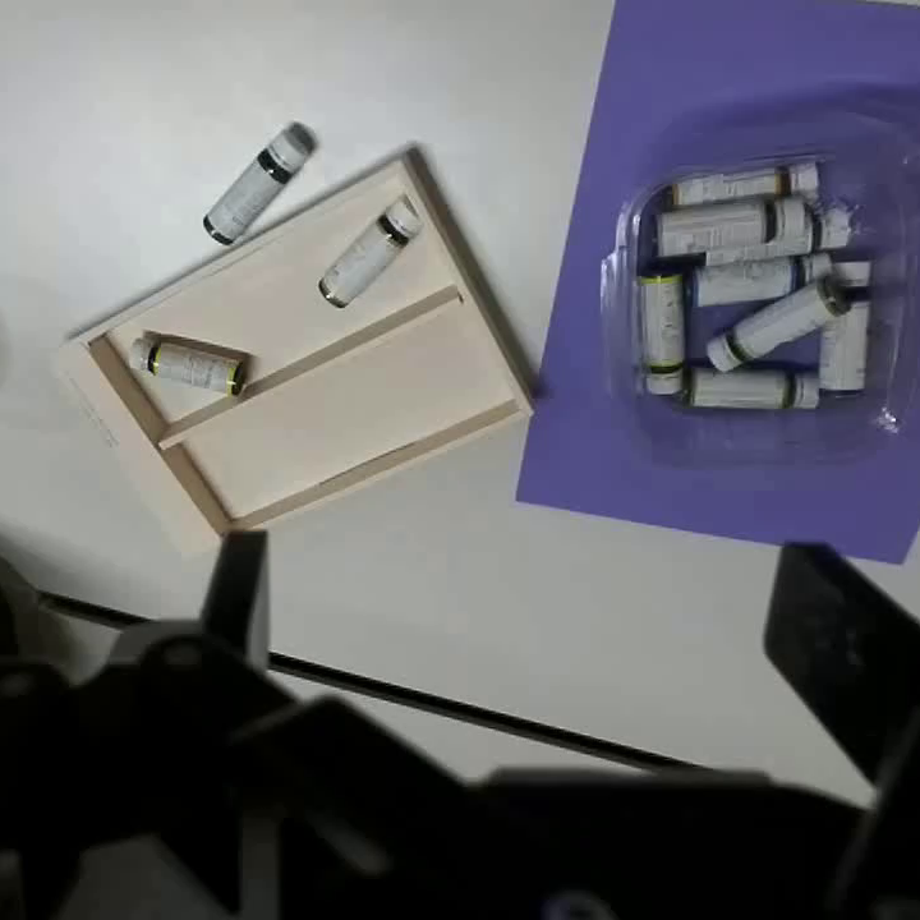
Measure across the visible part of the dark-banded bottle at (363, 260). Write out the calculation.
Real span ≈ 7.8 cm
Endpoints: (326, 300), (414, 209)
Span in the image = √((414 - 326)² + (300 - 209)²) = 127 px
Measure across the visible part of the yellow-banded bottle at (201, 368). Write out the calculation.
Real span ≈ 8.1 cm
Endpoints: (131, 350), (243, 379)
Span in the image = √((243 - 131)² + (379 - 350)²) = 116 px
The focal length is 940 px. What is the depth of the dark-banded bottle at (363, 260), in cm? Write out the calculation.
Distance from the camera = focal length × real span / span in the image = 940 × 7.8 / 127 = 57.7 cm
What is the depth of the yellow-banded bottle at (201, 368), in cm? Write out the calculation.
Distance from the camera = focal length × real span / span in the image = 940 × 8.1 / 116 = 65.6 cm
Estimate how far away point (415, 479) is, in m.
0.672
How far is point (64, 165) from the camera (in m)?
0.610
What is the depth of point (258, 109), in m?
0.571
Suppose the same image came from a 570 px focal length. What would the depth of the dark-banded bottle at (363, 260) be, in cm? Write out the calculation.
Distance from the camera = focal length × real span / span in the image = 570 × 7.8 / 127 = 35.0 cm
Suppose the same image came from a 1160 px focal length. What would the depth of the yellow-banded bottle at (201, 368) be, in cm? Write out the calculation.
Distance from the camera = focal length × real span / span in the image = 1160 × 8.1 / 116 = 81.0 cm
